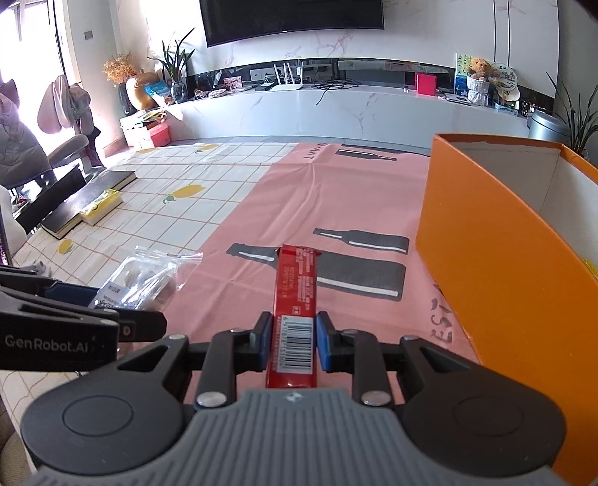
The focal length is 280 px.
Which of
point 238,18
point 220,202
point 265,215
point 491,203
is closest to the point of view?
point 491,203

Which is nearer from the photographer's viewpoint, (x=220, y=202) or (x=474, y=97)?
(x=220, y=202)

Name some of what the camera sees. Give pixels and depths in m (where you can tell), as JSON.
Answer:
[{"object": "open orange box", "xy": [497, 243], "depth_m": 0.138}, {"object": "long red snack bar", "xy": [295, 291], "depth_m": 0.153}, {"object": "bag", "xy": [145, 278]}]

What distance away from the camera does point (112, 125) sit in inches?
79.36

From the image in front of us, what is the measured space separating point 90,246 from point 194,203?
171 millimetres

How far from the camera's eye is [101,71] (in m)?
1.657

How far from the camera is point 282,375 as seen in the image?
121 mm

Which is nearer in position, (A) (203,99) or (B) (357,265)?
(B) (357,265)

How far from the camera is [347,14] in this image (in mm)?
1152

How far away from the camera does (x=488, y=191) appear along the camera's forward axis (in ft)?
0.454

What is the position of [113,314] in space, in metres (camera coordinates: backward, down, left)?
(-0.111, 0.030, 0.088)

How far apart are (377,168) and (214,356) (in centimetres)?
37.5

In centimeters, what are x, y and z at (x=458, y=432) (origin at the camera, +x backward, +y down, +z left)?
(-4.1, 3.7, -3.3)

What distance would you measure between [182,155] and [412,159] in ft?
1.467

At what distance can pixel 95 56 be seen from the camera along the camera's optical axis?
1.553 m

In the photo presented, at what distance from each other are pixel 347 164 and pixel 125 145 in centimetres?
266.9

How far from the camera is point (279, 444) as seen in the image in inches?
1.68

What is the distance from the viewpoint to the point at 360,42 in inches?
52.49
